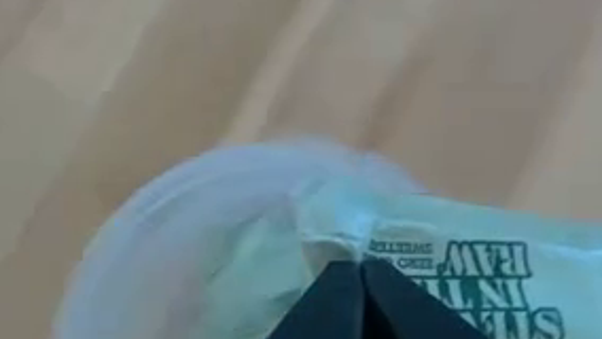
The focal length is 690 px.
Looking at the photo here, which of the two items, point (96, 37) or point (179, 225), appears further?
point (96, 37)

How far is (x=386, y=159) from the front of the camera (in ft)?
0.726

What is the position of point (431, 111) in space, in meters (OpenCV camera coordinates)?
(0.042, -0.019, 0.224)

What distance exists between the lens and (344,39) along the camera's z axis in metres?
0.236

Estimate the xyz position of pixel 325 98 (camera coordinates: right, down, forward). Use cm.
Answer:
(0.8, -2.4, 23.0)

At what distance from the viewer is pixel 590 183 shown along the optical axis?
0.211m

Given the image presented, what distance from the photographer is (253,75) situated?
23.7cm

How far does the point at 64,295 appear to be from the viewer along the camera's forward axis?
0.221m

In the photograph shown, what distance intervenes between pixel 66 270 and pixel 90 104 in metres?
0.059

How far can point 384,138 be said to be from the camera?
22.4 cm

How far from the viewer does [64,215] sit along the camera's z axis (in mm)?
230

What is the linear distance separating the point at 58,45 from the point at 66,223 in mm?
69

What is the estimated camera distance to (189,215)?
22.1 centimetres

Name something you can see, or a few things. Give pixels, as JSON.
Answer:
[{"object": "Stevia packet", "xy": [490, 301]}]

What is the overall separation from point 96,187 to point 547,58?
0.156 m

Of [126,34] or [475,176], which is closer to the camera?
[475,176]

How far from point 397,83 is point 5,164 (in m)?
0.140

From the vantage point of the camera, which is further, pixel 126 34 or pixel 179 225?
pixel 126 34
